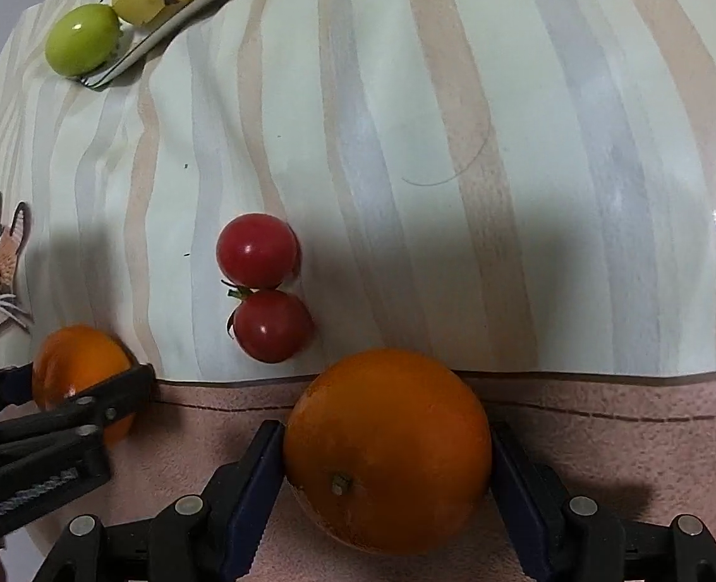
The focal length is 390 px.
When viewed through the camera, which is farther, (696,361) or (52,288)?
(52,288)

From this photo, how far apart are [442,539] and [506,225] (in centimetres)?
8.0

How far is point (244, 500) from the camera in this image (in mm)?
73

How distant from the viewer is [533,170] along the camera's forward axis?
0.08m

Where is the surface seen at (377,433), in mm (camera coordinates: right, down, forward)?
(4, 31, 83)

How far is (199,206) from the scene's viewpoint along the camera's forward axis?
0.14 m

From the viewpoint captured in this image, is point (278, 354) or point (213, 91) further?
point (213, 91)

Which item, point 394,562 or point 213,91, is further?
point 213,91

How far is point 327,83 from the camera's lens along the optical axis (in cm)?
10.6

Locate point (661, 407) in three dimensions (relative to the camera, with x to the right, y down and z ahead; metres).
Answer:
(0.086, 0.031, 0.083)

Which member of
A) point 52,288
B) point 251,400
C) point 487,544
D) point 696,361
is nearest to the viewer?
point 696,361

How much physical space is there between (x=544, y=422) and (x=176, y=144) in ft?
0.57

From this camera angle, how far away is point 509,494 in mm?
78

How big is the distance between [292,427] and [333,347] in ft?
0.10

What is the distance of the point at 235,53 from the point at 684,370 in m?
0.19

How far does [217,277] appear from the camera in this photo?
0.424ft

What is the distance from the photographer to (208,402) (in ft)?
0.46

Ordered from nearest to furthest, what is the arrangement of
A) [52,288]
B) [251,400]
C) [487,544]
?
[487,544], [251,400], [52,288]

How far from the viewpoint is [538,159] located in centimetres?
8.2

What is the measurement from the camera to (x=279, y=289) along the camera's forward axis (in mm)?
121

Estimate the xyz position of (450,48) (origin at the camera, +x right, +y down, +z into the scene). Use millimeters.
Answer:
(22, -63, 85)

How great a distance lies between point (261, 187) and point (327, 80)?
0.130 ft

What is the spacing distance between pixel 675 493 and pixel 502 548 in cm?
6.1
